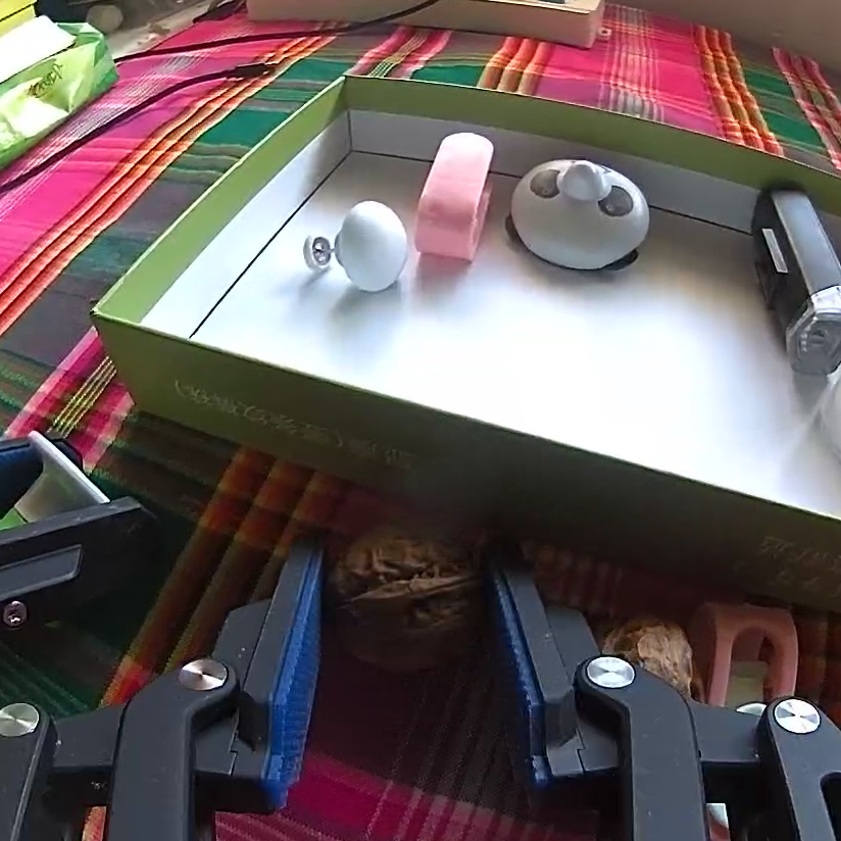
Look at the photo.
What width must the gripper clear to close on the pink clip @ (455, 193)? In mm, please. Tell me briefly.
Answer:
About 20 millimetres.
closest to cam between the power strip and the shallow green box @ (626, 414)? Answer in a sentence.
Answer:
That would be the shallow green box.
Distance from the pink clip @ (455, 193) to the power strip @ (563, 13)? In mm, please. Tell me briefly.
Answer:
About 245 millimetres.
